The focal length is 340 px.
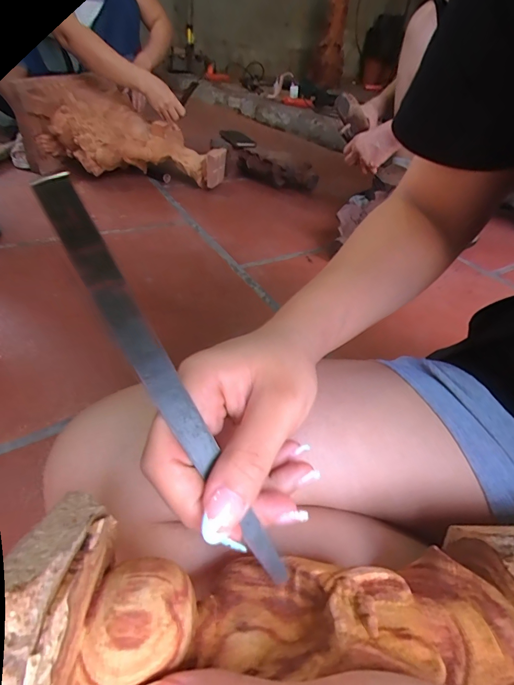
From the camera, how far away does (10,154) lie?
1027 millimetres

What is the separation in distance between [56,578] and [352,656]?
0.10m

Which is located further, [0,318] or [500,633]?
[0,318]

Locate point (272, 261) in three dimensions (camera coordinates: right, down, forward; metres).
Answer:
(0.035, -0.175, 0.748)

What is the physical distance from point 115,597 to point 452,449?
210 mm

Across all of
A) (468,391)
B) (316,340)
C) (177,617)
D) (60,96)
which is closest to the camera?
(177,617)

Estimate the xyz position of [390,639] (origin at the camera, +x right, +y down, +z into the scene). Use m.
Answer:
(0.049, 0.109, 0.127)

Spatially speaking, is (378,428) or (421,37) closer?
(378,428)

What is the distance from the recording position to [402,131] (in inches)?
10.02

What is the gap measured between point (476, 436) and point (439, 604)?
12.9 cm

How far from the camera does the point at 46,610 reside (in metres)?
0.10

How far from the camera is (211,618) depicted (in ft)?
0.43

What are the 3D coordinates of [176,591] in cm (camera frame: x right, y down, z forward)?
(-2.9, 9.0, 12.4)

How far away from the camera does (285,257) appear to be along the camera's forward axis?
76.9 cm

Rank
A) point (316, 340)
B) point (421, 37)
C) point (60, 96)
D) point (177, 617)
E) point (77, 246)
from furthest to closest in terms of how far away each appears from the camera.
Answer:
point (60, 96)
point (421, 37)
point (316, 340)
point (77, 246)
point (177, 617)

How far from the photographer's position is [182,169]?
102.9 centimetres

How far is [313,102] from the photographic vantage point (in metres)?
2.29

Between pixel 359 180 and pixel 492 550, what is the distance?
1308 millimetres

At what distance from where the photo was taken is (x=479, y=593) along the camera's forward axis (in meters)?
0.14

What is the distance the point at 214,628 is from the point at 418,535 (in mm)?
153

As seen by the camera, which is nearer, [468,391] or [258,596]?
[258,596]

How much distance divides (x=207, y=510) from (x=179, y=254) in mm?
675

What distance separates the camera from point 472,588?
0.15m
